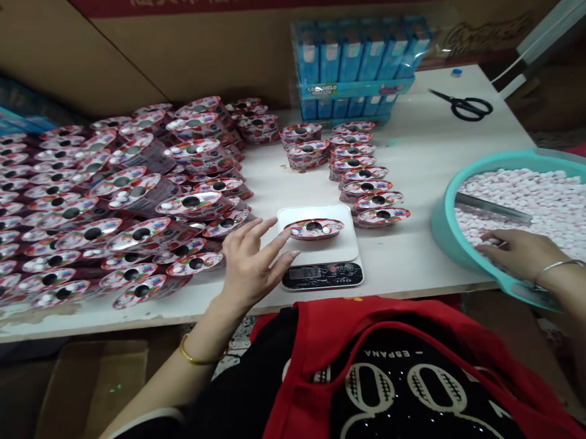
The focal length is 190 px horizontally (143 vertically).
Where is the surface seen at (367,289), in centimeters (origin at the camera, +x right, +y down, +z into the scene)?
(13.8, 16.9, 33.5)

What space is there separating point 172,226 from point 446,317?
0.340m

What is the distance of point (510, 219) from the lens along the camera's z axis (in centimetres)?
32.0

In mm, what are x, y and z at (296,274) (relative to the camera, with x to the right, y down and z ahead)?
(9, 131, 341)

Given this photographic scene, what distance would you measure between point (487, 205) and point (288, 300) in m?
0.420

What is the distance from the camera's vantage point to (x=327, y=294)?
0.342 metres

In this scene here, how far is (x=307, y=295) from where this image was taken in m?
0.345

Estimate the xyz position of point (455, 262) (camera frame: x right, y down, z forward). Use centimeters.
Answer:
(30.8, 10.7, 32.9)

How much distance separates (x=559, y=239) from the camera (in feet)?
0.918

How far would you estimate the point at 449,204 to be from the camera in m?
0.262

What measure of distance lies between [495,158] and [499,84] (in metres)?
0.484

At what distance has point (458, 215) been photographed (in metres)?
0.304

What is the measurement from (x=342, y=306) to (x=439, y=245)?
256 mm

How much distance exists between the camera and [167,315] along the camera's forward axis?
381 mm

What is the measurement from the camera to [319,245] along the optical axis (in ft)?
1.107

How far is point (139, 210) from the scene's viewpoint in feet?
1.078

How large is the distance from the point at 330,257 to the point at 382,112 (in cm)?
44.7
